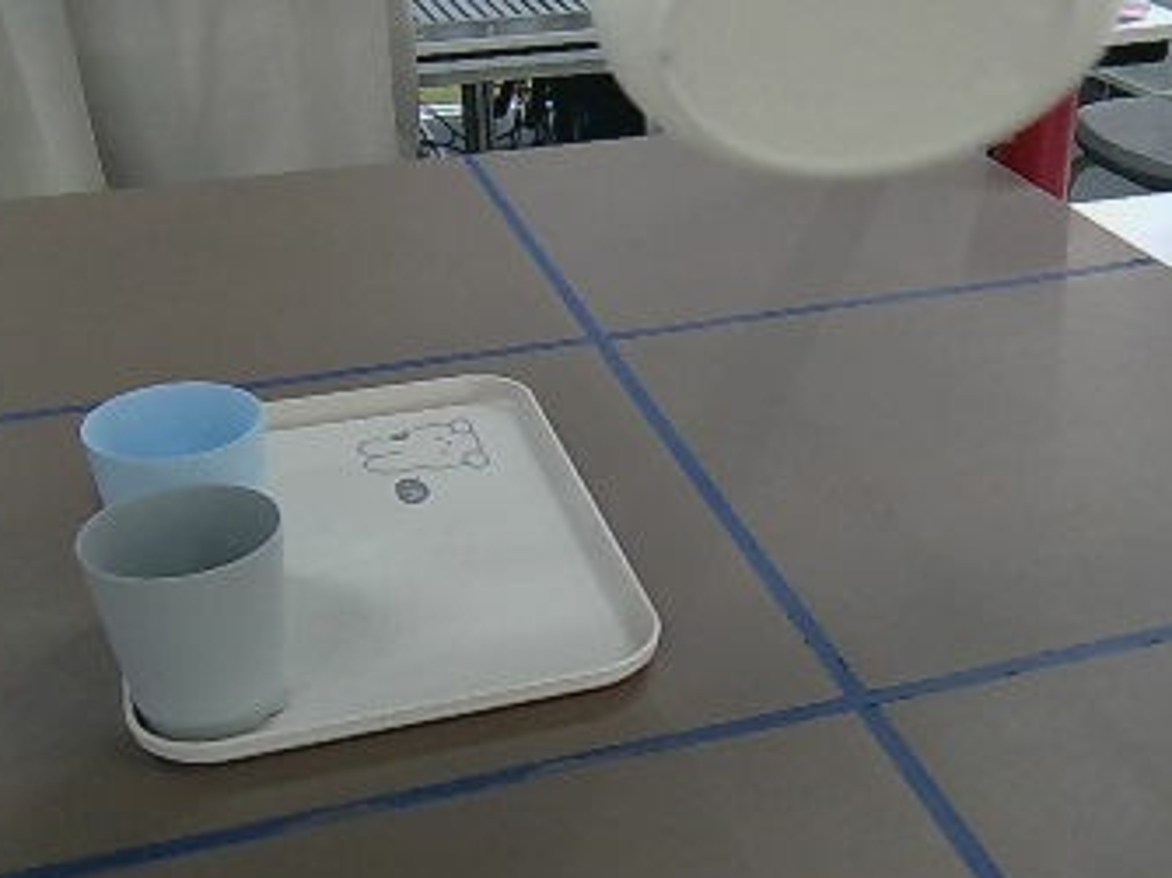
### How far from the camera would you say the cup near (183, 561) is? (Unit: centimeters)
Around 65.8 cm

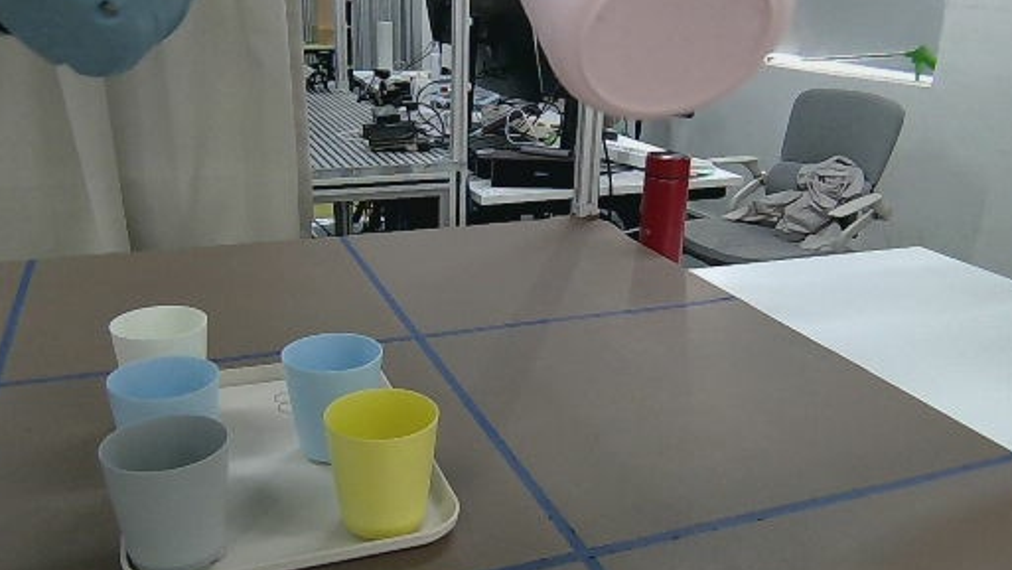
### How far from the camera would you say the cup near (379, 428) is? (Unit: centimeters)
Around 63.7 cm

